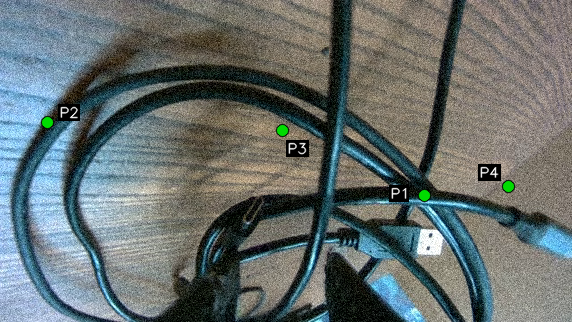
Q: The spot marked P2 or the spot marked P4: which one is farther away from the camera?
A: The spot marked P4.
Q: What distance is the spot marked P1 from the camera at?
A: 9.1 centimeters.
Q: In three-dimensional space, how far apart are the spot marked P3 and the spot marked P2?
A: 9.2 centimeters.
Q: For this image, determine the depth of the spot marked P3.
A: 14.7 centimeters.
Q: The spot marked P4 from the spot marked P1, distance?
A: 71.8 centimeters.
